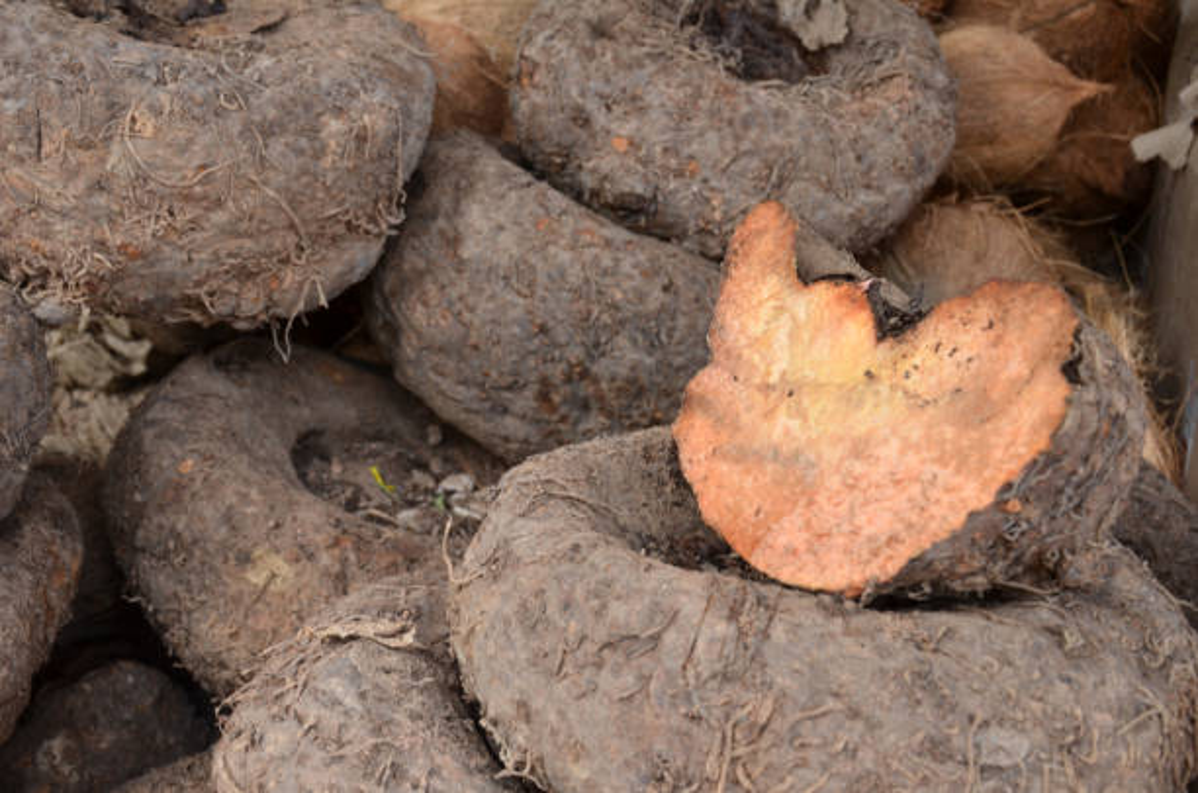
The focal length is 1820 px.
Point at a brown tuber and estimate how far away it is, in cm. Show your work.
Location: (901, 427)
Opposite edges: (690, 384), (1136, 470)
Size in the image = √((1136 − 690)² + (470 − 384)²) = 454 px
Physical size ≈ 18.0 cm
Depth = focal length × physical size ÷ size in the image = 1820 × 18.0 ÷ 454 = 72.2 cm
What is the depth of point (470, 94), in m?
1.071
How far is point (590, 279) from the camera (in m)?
0.949
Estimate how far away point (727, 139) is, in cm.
96.3
